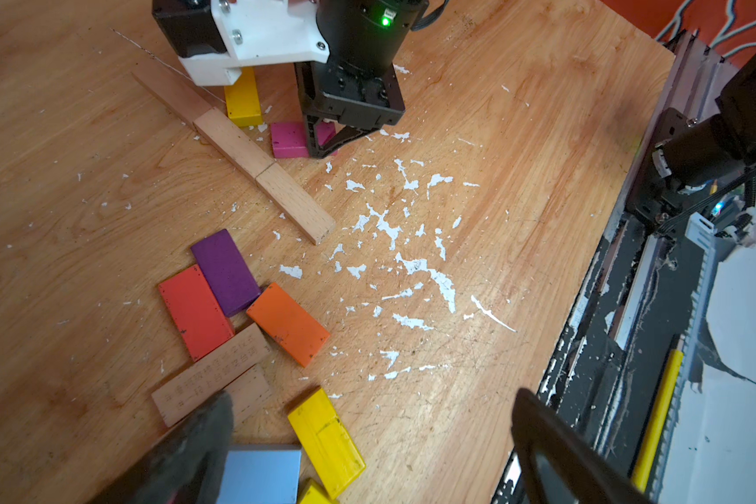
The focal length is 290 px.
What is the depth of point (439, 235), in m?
0.290
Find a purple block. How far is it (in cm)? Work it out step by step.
Location: (234, 287)
Endpoints: (208, 237), (245, 308)
Span in pixels = sqrt((245 - 208)^2 + (308 - 237)^2) = 80 px
Real span: about 6.2 cm
Distance = focal length * real span / span in pixels = 290 * 6.2 / 80 = 22.5 cm
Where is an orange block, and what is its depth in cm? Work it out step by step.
Location: (275, 313)
Endpoints: (259, 297), (318, 351)
Span in pixels = sqrt((318 - 259)^2 + (351 - 297)^2) = 80 px
Real span: about 6.0 cm
Distance = focal length * real span / span in pixels = 290 * 6.0 / 80 = 21.8 cm
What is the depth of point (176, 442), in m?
0.070
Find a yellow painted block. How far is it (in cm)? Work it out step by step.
Location: (331, 449)
Endpoints: (307, 454), (347, 432)
Span in pixels = sqrt((347 - 307)^2 + (454 - 432)^2) = 46 px
Real span: about 3.0 cm
Distance = focal length * real span / span in pixels = 290 * 3.0 / 46 = 18.9 cm
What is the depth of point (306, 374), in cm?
22.9
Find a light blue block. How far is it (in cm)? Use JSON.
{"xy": [261, 477], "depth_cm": 19.2}
